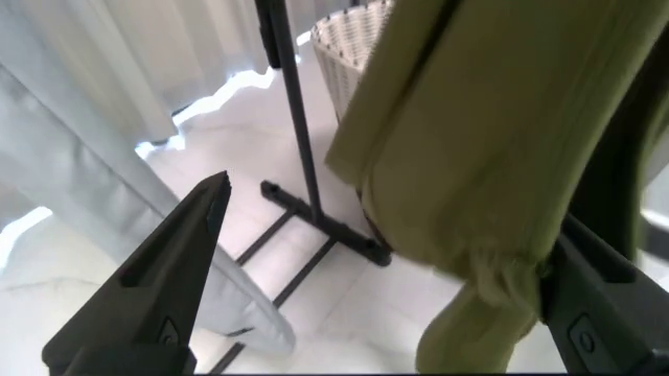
Depth of pixel (378, 258) from the viewer (cm)? Return JSON.
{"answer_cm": 76.8}
Depth of pixel (274, 218) from the viewer (cm)? Return JSON.
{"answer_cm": 88.3}
Depth of pixel (250, 360) from the viewer (cm)? Return JSON.
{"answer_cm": 66.3}
Depth of pixel (234, 236) from the viewer (cm)? Return JSON.
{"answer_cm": 85.7}
Depth of pixel (202, 113) from the viewer (cm)? Return JSON.
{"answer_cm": 121.2}
